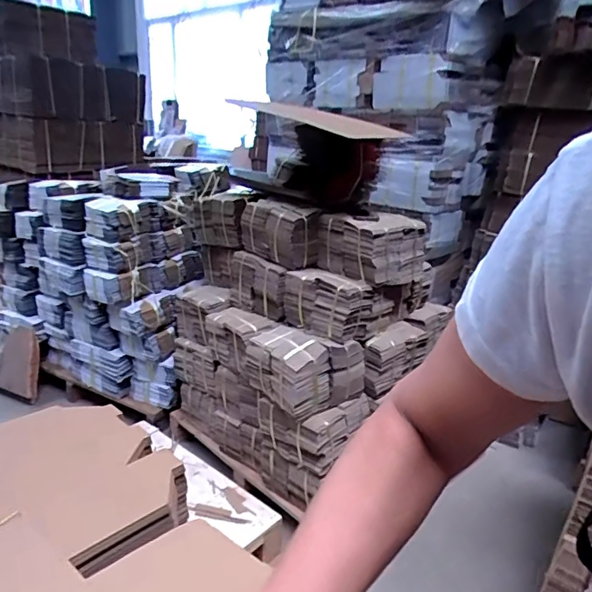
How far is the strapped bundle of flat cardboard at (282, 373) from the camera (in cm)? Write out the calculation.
Edge pixels: (297, 329), (297, 421)
Physical size ≈ 27.6 cm
Apparent size = 421 − 329 = 92 px
Focal length ≈ 500 px
Distance = focal length × physical size / apparent size = 500 × 27.6 / 92 = 150.0 cm
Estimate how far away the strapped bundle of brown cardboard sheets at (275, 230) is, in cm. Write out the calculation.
Edge pixels: (241, 234), (318, 234)
Physical size ≈ 25.2 cm
Apparent size = 318 − 241 = 77 px
Distance = focal length × physical size / apparent size = 500 × 25.2 / 77 = 163.6 cm
